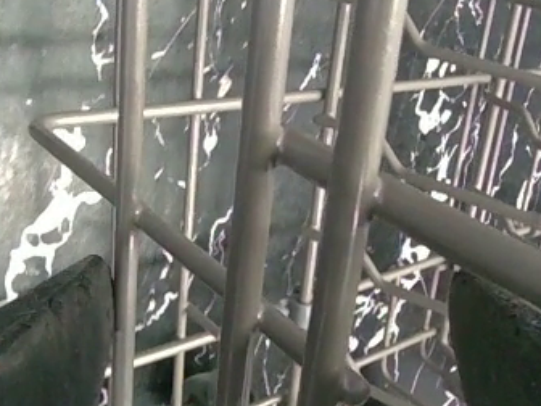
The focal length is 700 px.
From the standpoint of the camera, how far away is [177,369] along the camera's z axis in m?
0.294

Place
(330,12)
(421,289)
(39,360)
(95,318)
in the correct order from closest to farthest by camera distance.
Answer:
(39,360) < (95,318) < (330,12) < (421,289)

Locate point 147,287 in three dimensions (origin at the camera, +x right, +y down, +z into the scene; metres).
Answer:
(-0.048, 0.033, 0.276)

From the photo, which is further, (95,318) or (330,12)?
(330,12)

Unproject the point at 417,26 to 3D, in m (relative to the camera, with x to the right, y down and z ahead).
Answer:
(0.069, -0.082, 0.320)

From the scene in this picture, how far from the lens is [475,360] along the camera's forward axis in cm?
12.4

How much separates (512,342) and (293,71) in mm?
194

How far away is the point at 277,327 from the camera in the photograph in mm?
115

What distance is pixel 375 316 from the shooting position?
39.0 cm

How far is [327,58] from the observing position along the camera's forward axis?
11.46 inches

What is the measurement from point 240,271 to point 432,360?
0.361 metres

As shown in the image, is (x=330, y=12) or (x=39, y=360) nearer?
(x=39, y=360)

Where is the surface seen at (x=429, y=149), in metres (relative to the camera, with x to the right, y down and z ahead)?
(0.083, -0.028, 0.361)

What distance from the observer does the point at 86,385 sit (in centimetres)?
12.6

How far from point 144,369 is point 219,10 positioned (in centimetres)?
14.7

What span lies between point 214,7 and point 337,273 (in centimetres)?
17.3

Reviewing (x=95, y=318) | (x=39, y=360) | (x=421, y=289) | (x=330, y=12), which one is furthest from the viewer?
(x=421, y=289)

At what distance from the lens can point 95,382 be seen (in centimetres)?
13.2

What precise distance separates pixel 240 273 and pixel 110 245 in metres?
0.155

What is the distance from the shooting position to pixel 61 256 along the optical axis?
246 millimetres

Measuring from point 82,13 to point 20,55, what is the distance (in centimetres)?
2.3

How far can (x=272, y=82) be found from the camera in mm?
99
